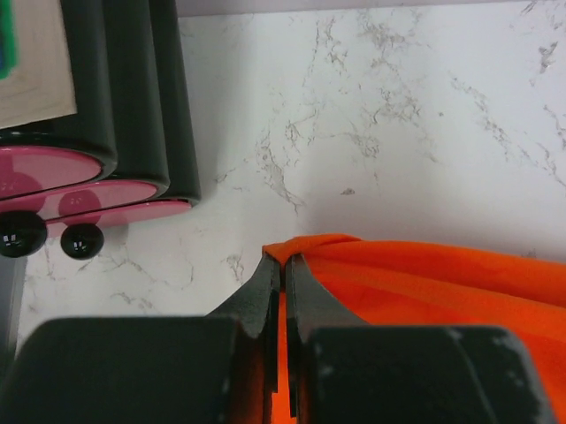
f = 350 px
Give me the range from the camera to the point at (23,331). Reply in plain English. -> The distance from the camera to the point at (23,331) comes out to 11.9 in.
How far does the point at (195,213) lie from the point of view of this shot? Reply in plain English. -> From the lens, the point at (195,213) is about 11.9 in away.
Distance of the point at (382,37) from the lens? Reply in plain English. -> In camera coordinates, the point at (382,37) has a depth of 12.1 in.
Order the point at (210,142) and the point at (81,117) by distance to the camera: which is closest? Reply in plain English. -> The nearer to the camera, of the point at (210,142) and the point at (81,117), is the point at (81,117).
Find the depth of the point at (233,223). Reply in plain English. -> The range from the camera to the point at (233,223) is 11.7 in.
